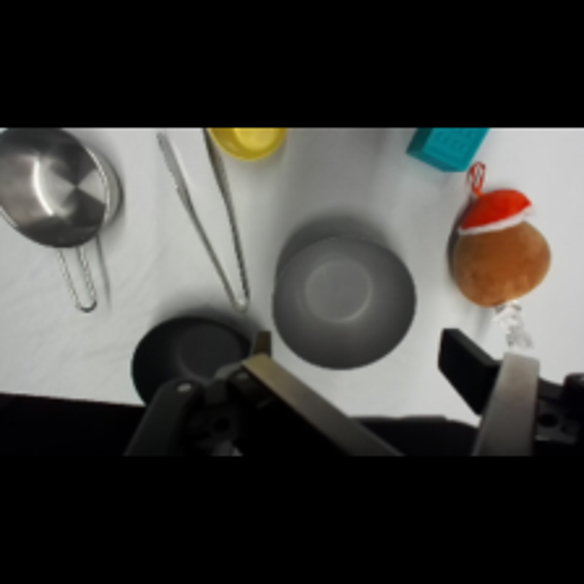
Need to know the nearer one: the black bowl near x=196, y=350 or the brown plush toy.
The brown plush toy, it seems.

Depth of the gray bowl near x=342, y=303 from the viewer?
Roughly 444 millimetres from the viewpoint.

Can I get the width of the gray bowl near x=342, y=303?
It's about 175 millimetres across.

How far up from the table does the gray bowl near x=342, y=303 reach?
I'd say 51 millimetres.

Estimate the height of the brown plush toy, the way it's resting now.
I'd say 78 millimetres.

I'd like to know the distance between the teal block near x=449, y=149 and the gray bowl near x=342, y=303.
222 millimetres or so.

